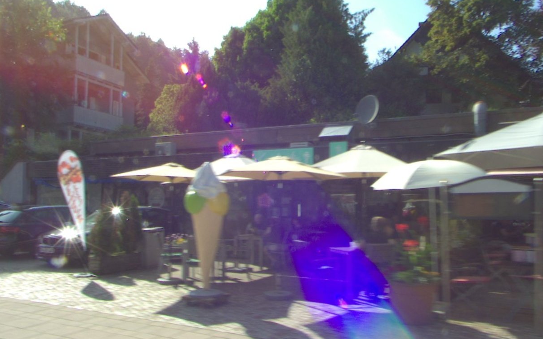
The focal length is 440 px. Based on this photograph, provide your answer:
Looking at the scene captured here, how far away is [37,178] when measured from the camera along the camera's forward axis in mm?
18322

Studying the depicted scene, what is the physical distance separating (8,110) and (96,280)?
63.8ft

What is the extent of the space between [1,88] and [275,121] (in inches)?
628

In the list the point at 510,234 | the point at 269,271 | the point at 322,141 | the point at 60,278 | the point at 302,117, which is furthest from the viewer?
the point at 302,117

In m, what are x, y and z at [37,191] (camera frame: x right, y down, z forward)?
(-9.82, 0.90, 18.69)

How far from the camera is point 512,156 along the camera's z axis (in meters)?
8.80

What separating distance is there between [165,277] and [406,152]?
6.79 meters

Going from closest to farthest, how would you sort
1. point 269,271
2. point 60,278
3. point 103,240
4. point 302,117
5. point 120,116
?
point 60,278 → point 103,240 → point 269,271 → point 302,117 → point 120,116

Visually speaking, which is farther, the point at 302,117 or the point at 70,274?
the point at 302,117

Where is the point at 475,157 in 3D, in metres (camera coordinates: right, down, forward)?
(3.93, -0.21, 8.45)

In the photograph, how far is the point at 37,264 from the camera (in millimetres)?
10865

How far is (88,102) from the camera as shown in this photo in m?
31.8

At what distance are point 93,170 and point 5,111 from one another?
9548 mm

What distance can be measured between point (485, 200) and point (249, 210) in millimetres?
9624

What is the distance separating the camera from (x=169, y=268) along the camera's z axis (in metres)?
10.4

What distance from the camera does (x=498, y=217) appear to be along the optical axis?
17.3ft

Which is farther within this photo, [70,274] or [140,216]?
[140,216]

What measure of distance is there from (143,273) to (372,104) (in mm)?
9229

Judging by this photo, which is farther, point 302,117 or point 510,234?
point 302,117

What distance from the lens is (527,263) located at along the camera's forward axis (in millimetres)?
5635

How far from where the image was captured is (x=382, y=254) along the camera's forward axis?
266 inches

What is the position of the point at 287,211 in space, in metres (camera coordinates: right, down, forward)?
(0.56, 1.41, 15.35)

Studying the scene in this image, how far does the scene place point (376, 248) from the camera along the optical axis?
669 centimetres
